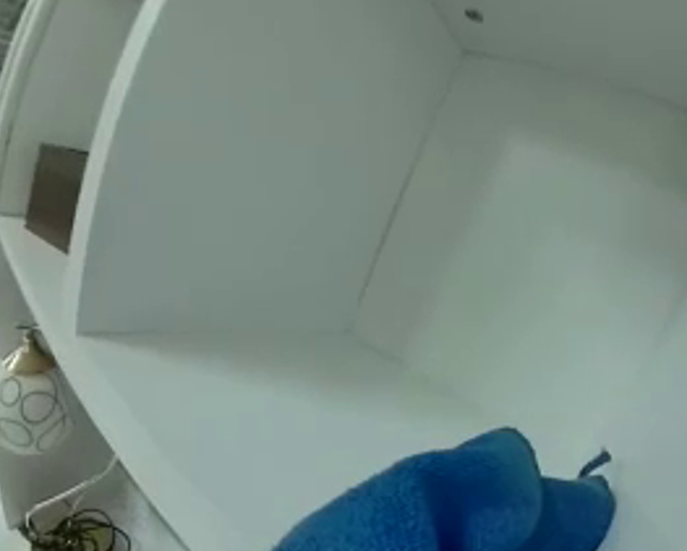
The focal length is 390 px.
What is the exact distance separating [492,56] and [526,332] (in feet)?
0.81

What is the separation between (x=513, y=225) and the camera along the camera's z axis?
30.6 cm

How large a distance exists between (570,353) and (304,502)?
0.23 metres

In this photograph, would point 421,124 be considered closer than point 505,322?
No

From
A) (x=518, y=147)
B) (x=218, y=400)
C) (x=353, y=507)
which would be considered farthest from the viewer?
(x=518, y=147)

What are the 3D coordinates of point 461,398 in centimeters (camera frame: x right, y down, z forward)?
(9.7, 10.1, 30.9)

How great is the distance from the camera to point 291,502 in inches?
5.07

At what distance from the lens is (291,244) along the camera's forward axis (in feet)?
1.01

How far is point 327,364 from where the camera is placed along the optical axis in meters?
0.28

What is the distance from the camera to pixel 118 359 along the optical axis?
0.648 ft

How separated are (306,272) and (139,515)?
611mm

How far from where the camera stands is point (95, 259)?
0.686ft

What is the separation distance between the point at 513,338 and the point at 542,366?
3.3cm

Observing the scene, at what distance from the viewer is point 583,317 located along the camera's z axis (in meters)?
0.26

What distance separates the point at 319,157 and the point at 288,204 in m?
0.04

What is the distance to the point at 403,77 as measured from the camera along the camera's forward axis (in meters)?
0.32

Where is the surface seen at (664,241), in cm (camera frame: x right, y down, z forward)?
(22.1, -3.9, 22.9)

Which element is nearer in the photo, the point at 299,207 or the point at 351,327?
the point at 299,207

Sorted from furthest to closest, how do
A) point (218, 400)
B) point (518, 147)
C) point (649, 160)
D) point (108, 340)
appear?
point (518, 147)
point (649, 160)
point (108, 340)
point (218, 400)

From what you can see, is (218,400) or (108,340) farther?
(108,340)

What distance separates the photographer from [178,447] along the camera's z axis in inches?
5.64

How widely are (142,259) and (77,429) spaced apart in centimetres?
59.4

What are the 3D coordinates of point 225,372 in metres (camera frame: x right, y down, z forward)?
(-0.068, 0.052, 0.221)
